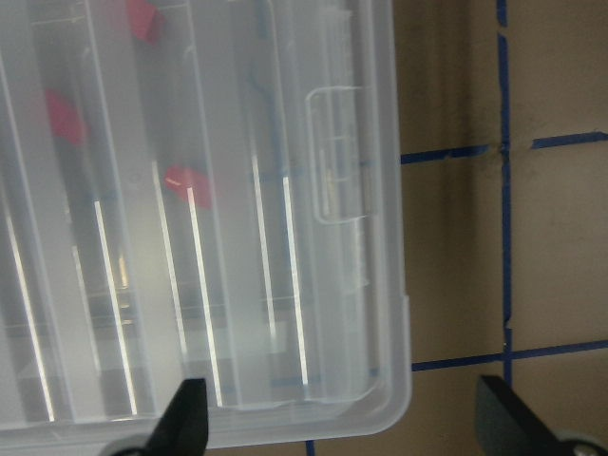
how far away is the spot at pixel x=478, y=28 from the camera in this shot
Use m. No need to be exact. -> 0.43
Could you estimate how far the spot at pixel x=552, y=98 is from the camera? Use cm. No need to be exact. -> 45
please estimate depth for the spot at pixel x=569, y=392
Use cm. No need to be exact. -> 51
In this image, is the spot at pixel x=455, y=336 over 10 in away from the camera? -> yep
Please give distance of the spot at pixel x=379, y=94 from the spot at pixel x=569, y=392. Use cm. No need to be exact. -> 45
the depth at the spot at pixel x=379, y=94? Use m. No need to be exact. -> 0.27
